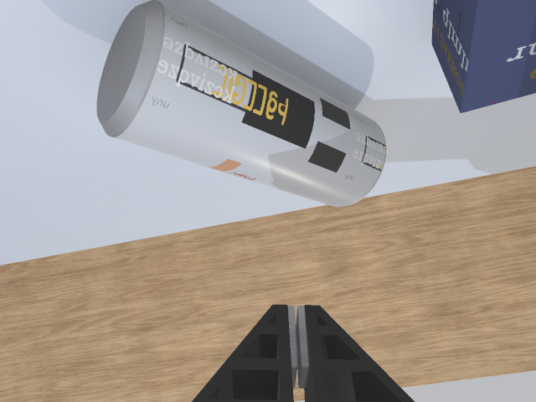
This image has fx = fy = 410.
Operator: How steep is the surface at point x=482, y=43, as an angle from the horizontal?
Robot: About 0 degrees.
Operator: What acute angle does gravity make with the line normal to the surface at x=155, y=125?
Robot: About 10 degrees.
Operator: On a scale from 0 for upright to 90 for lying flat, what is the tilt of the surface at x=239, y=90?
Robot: About 27 degrees.
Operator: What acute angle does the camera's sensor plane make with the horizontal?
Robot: About 63 degrees.
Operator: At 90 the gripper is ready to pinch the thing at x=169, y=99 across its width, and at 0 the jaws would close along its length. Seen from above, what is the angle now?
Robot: About 39 degrees.
